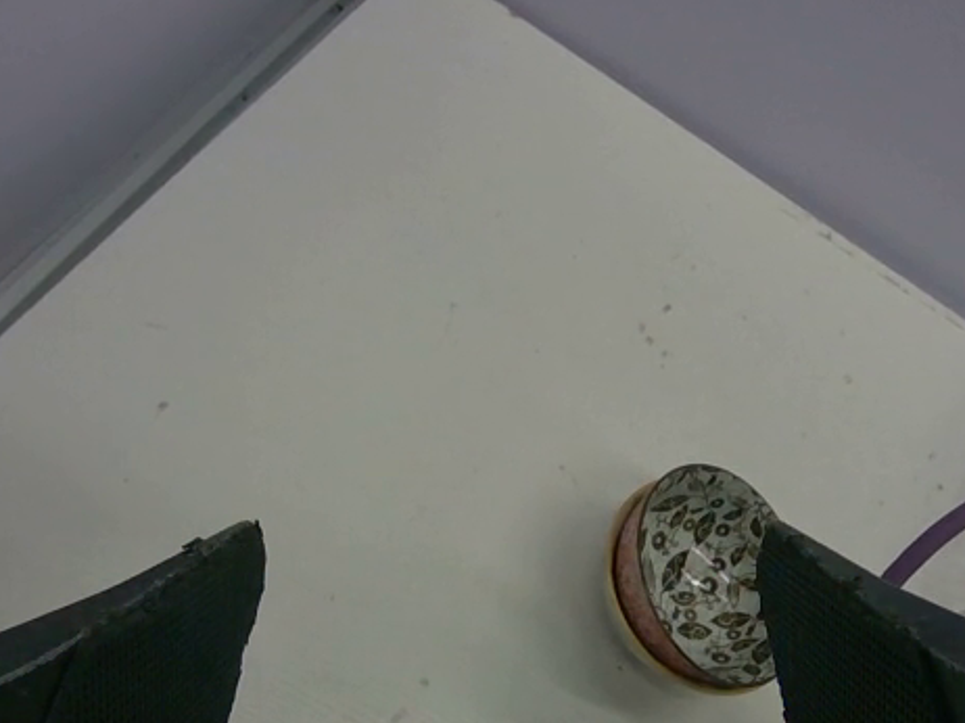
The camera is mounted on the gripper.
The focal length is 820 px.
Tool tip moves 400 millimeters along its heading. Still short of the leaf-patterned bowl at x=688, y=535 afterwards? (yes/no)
No.
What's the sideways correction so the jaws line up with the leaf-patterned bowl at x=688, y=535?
Right: 0.092 meters.
